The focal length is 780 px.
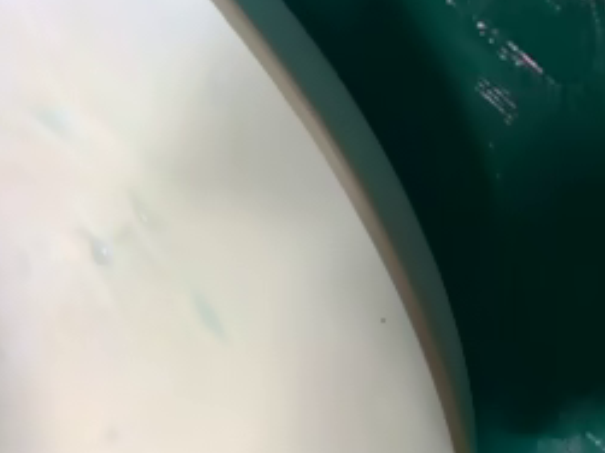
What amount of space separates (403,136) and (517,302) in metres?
0.025

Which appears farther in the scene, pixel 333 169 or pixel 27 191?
pixel 27 191

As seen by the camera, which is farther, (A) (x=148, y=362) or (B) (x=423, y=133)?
(A) (x=148, y=362)

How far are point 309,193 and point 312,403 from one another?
33 millimetres

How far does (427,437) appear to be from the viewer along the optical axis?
108mm

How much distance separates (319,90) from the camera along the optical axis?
0.094m

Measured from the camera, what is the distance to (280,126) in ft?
0.323

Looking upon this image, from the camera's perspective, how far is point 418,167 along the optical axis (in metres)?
0.095

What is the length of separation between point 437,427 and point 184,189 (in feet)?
0.154

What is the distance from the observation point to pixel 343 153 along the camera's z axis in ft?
0.311

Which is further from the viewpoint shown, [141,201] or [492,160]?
[141,201]

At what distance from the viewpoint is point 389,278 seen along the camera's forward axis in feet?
0.327

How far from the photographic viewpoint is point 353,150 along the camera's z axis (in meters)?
0.095

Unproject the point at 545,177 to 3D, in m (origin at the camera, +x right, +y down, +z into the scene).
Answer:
(0.028, -0.006, 0.087)

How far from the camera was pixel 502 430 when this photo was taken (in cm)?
10.6

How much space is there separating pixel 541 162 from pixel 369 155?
0.82 inches

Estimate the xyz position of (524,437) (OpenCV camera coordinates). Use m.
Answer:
(0.031, 0.029, 0.104)

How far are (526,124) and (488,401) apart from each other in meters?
0.040

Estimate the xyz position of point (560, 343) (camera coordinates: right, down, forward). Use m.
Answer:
(0.033, 0.015, 0.095)

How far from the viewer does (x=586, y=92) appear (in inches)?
3.19

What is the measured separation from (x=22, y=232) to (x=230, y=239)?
0.037 metres
